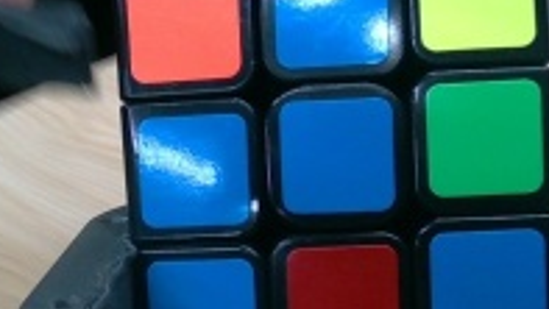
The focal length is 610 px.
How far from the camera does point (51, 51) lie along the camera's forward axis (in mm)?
176

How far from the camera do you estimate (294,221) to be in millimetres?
82

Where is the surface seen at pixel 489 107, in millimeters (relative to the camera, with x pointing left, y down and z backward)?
(-28, -6, -80)

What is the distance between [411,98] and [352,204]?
0.016 metres

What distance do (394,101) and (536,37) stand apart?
0.020 meters

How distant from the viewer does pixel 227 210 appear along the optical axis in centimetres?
8.3

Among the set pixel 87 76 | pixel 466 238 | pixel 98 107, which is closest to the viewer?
pixel 466 238

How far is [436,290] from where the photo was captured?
80 mm

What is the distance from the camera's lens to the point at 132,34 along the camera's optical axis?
0.085 m

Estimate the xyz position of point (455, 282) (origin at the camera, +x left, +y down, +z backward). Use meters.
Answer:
(-0.024, 0.017, -0.080)

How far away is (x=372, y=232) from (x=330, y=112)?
0.056 feet

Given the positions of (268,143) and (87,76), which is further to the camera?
(87,76)

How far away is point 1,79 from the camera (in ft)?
0.615

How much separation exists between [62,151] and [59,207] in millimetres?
68

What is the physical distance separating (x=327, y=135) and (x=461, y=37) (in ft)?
0.070

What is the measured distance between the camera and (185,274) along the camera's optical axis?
0.083 m

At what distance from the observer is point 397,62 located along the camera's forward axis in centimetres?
8.1

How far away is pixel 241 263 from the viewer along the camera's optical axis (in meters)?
0.082

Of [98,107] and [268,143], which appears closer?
[268,143]

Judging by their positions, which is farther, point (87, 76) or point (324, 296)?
point (87, 76)

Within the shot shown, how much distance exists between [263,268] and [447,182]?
2.7 centimetres

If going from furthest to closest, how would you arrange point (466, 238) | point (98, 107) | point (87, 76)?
point (98, 107) > point (87, 76) > point (466, 238)

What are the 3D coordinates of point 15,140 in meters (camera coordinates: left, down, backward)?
(0.188, -0.010, -0.445)
